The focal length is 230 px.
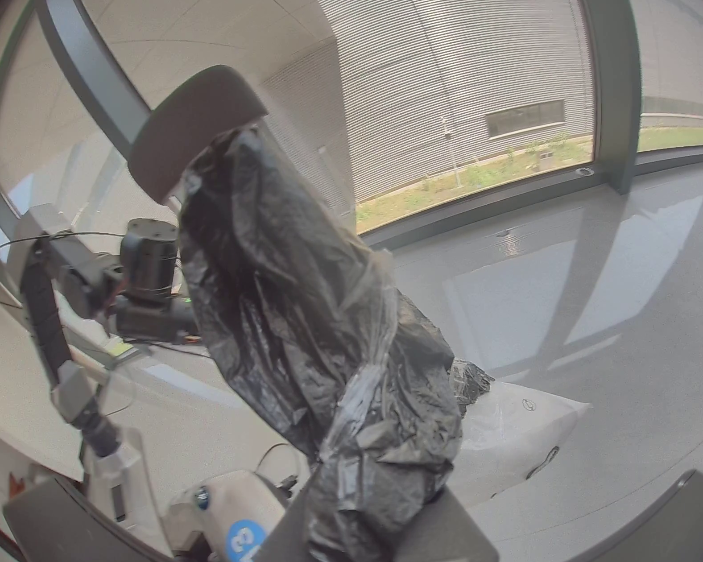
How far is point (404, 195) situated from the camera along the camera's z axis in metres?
0.822

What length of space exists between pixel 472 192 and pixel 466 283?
38.8cm

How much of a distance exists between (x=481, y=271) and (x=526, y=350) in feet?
0.895

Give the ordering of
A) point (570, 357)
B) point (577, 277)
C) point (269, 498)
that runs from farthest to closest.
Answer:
point (577, 277) > point (570, 357) > point (269, 498)

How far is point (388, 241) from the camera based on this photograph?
0.842 metres

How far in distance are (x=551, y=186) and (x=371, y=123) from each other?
0.673 meters

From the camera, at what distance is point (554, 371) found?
0.372m

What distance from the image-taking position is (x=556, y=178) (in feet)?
2.063

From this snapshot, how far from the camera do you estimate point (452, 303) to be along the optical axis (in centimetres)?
61.9

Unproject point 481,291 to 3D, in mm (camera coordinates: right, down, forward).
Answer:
(368, 25, 595)

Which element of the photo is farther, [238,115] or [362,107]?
[362,107]

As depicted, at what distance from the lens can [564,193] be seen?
62.5cm

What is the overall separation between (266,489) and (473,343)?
0.554 meters

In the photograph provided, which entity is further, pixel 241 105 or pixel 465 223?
pixel 465 223

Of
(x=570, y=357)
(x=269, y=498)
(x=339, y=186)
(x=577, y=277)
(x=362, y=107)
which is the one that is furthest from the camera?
(x=339, y=186)

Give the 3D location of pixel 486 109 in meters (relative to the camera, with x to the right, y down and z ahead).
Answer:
(0.423, -0.565, 0.574)

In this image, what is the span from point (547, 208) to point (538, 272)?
1.015 ft

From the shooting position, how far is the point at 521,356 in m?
0.435

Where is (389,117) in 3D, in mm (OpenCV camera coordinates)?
(116, -538, 663)

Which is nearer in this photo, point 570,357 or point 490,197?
point 570,357

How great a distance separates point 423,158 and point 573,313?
26.12 inches

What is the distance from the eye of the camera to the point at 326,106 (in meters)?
0.678

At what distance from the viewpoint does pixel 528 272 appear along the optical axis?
0.550 metres
